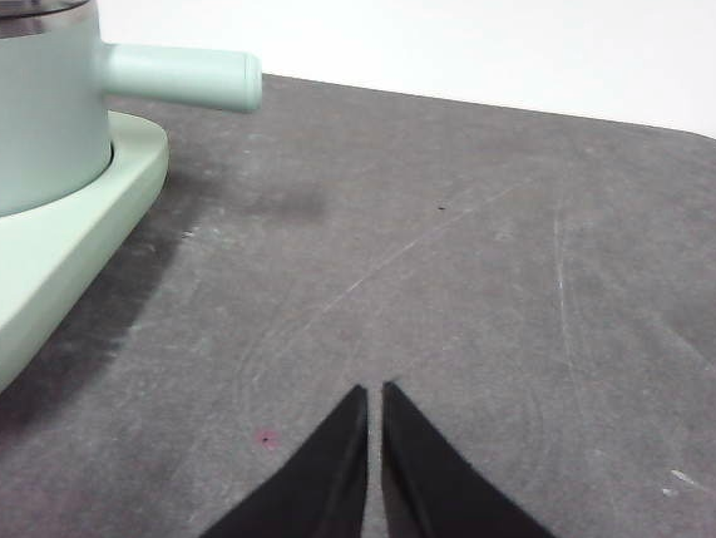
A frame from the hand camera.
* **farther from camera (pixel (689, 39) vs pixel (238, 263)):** pixel (689, 39)
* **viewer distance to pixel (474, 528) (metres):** 0.07
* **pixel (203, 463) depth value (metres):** 0.24
